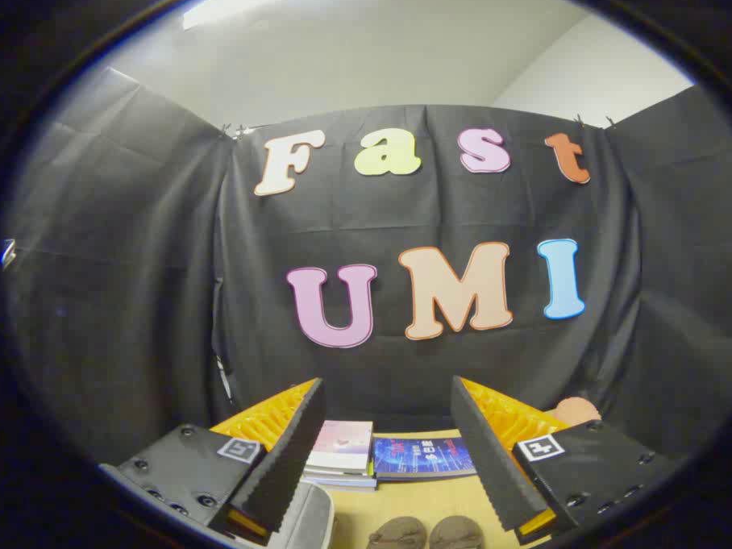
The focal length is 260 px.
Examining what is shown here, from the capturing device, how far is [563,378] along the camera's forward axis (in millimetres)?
666

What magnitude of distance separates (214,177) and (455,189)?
989mm

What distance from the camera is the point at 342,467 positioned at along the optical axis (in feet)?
1.27

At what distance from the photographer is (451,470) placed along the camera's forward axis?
0.38m

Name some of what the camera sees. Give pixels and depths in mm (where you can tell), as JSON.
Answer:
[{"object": "blue book", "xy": [424, 456], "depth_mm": 447}, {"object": "grey storage box", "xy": [306, 530]}, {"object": "bench", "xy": [359, 514]}, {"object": "wooden table", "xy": [403, 505]}]

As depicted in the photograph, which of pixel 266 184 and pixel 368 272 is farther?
pixel 266 184

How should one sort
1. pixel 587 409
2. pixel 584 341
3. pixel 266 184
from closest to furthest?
pixel 587 409, pixel 584 341, pixel 266 184

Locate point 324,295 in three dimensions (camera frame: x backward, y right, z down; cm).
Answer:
(-89.7, -14.3, 8.1)

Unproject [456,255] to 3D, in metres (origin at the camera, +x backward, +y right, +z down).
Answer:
(-0.803, 0.287, -0.069)

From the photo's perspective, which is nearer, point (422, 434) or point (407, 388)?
point (422, 434)

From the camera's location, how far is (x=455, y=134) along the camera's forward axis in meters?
0.82

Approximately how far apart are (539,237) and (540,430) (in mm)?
882

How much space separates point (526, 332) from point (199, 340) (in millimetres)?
1141

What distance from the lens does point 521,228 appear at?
29.91 inches

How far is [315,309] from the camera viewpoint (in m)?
0.90

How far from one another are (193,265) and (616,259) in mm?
1554

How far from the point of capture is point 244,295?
0.93m

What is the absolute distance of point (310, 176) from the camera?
0.93m
